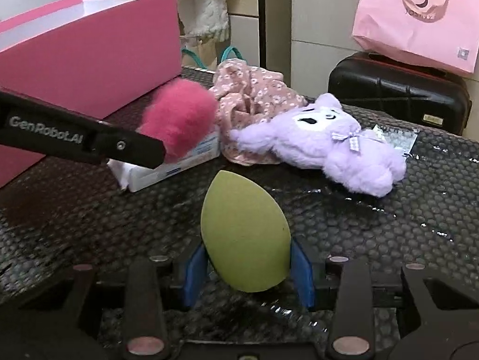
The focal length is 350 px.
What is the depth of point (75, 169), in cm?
27.2
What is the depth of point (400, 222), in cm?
21.3
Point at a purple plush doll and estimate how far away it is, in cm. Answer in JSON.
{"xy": [316, 136], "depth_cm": 23.3}
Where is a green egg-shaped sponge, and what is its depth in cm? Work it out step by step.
Position in the image: (246, 231)
Edge pixels: (220, 171), (268, 289)
Size in the image = √((268 − 220)² + (289 − 171)²) = 127 px
Real size ≈ 5.1 cm
Depth = focal length × real size / size in the image = 350 × 5.1 / 127 = 14.1 cm
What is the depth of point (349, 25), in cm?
91.8
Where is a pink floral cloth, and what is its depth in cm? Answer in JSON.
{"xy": [251, 94], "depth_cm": 29.9}
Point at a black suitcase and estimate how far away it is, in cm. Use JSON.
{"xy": [425, 96], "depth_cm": 70.3}
